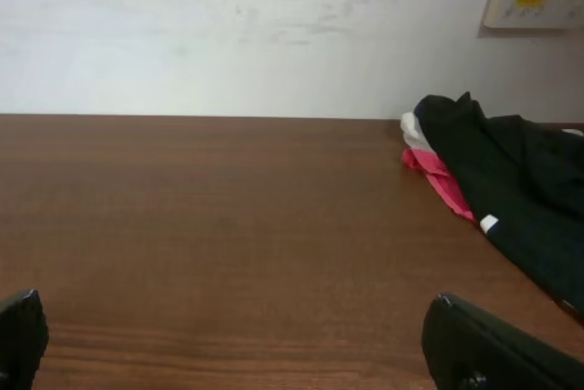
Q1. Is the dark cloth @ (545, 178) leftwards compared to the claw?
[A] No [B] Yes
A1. [A] No

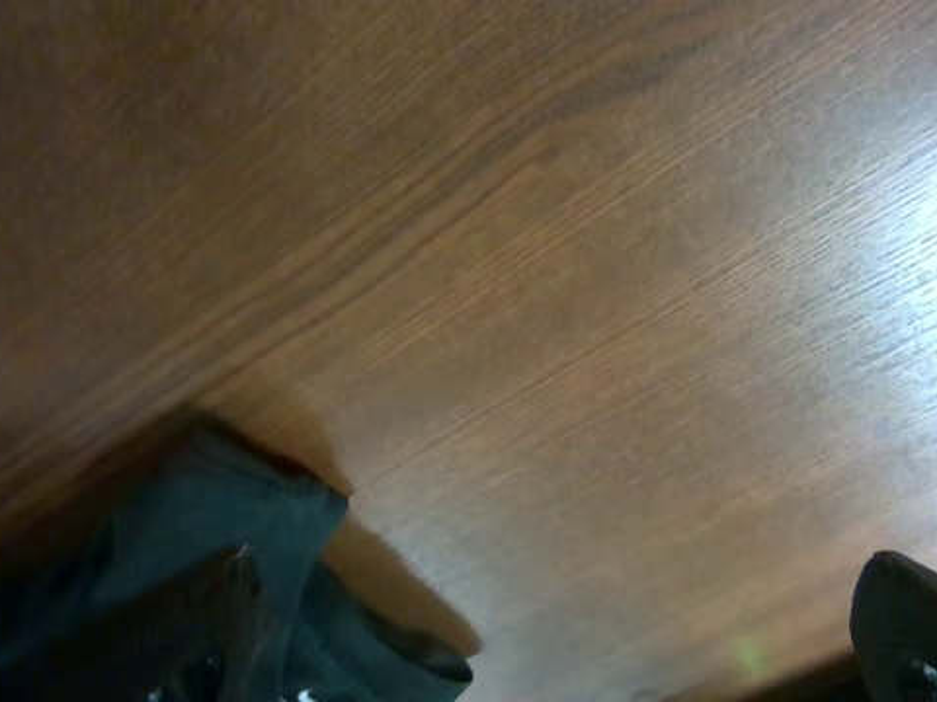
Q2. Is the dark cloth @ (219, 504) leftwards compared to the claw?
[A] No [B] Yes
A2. [B] Yes

